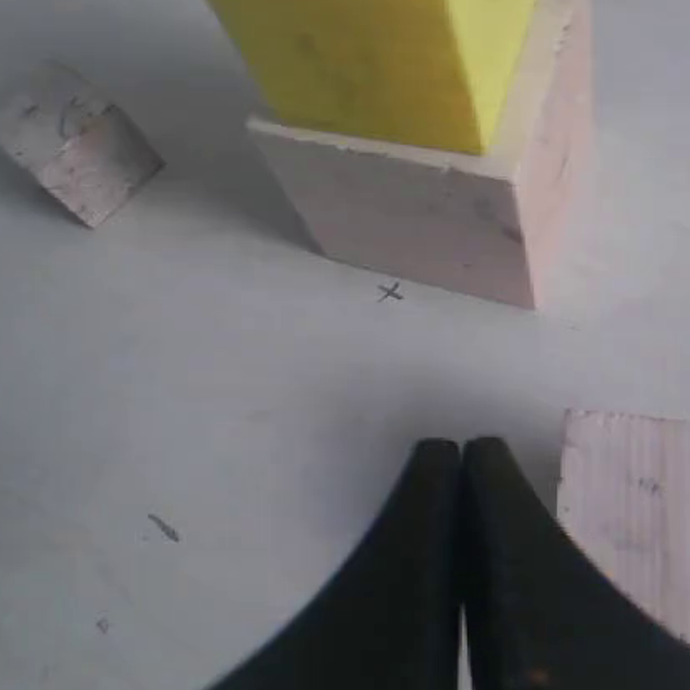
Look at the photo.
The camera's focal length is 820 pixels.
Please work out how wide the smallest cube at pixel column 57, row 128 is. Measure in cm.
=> 3.8 centimeters
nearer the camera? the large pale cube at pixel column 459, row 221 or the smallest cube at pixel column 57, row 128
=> the large pale cube
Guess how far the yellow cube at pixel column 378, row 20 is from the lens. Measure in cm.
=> 17.5 centimeters
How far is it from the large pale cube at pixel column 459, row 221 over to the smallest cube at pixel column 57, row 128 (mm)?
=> 164 millimeters
